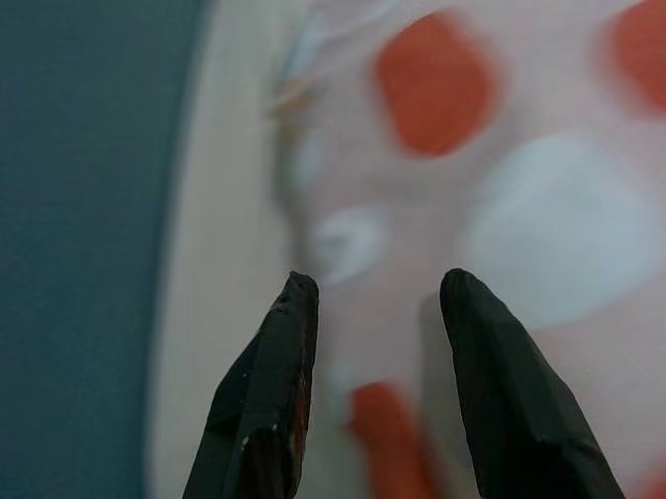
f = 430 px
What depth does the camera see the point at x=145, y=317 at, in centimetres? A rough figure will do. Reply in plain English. The camera is separated from the point at x=145, y=317 by 37 cm.
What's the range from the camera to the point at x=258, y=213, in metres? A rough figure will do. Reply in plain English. The camera is separated from the point at x=258, y=213 by 0.40 m.
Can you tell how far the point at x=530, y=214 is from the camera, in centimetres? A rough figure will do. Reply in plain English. The distance from the camera to the point at x=530, y=214 is 11 cm.
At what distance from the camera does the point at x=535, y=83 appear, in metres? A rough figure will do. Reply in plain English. Along the camera's viewing axis, the point at x=535, y=83 is 0.12 m out.
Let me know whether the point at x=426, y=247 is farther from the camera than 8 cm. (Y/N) Y.
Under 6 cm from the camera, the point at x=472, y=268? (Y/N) N.
